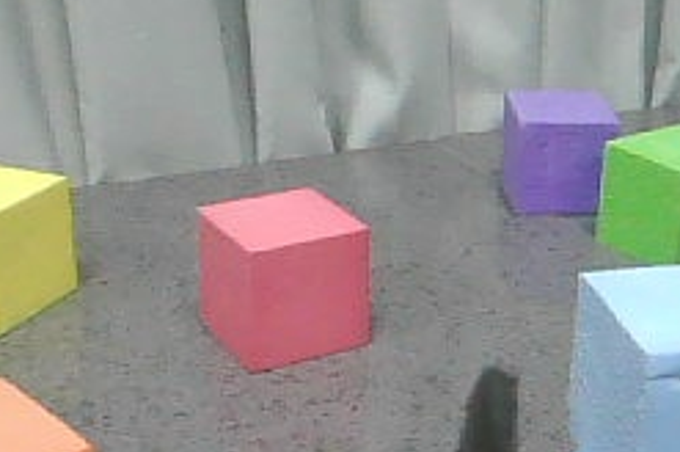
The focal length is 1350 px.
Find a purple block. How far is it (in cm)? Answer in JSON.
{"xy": [560, 130], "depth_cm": 78.0}
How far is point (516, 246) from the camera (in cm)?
75.9
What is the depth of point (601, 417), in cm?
42.3
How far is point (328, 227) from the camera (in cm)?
61.2
